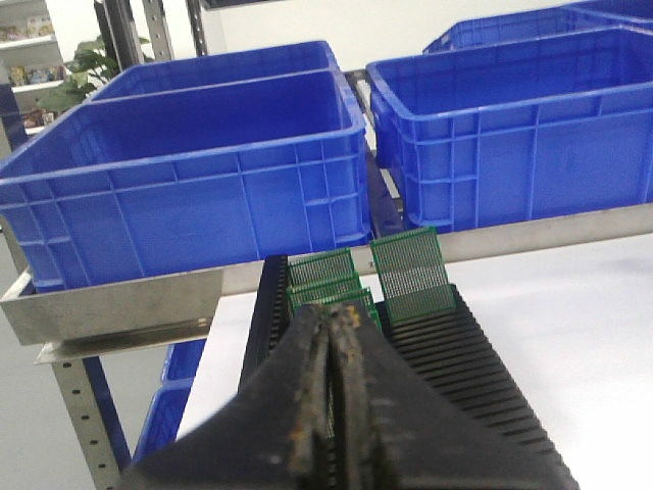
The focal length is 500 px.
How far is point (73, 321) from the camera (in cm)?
61.6
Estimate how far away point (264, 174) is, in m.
0.554
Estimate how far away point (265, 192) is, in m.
0.565
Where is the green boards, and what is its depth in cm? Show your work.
Pixel: (414, 275)
Edge pixels: (401, 233), (423, 315)
Size in pixels = √((423 - 401)² + (315 - 233)²) = 85 px
True size ≈ 7.5 cm
Distance from the camera = focal length × true size / size in pixels = 500 × 7.5 / 85 = 44.1 cm
